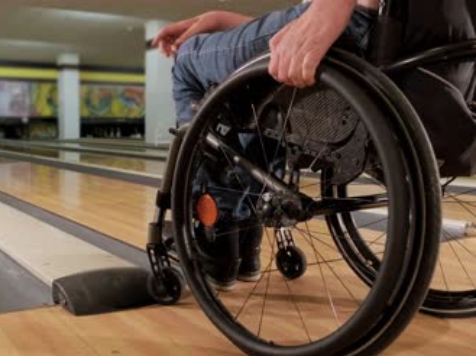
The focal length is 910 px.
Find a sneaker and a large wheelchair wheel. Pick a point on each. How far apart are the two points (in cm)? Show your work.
Sneaker: at (251, 255), depth ~ 220.9 cm
Large wheelchair wheel: at (297, 207), depth ~ 174.2 cm
Gap in the image plane ~ 12.9 cm
Depth gap = 220.9 - 174.2 = 46.7 cm
Distance = sqrt(gap in the image plane**2 + depth gap**2) = sqrt(12.9**2 + 46.7**2) = 48.4 cm
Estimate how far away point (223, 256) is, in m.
2.069
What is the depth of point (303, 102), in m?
1.706
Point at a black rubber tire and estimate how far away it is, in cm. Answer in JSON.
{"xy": [404, 243], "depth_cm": 149.0}
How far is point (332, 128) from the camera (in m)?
1.677
